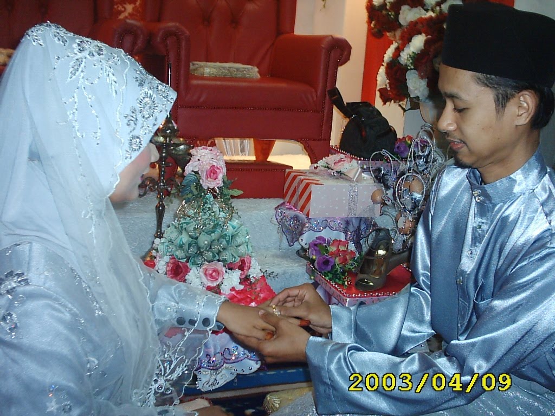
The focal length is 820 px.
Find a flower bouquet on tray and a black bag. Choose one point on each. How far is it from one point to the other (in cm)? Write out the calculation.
Flower bouquet on tray: pixel (212, 259), depth ≈ 175.9 cm
Black bag: pixel (363, 128), depth ≈ 228.9 cm
Offset in the image plane ≈ 50.8 cm
Depth offset = 228.9 − 175.9 = 53.0 cm
Total distance = √(offset in the image plane² + depth offset²) = √(50.8² + 53.0²) = 73.4 cm
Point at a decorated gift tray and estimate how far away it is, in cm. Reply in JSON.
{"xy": [356, 294], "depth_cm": 183.2}
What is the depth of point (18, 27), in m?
2.43
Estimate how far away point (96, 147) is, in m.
1.21
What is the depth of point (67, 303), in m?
1.17
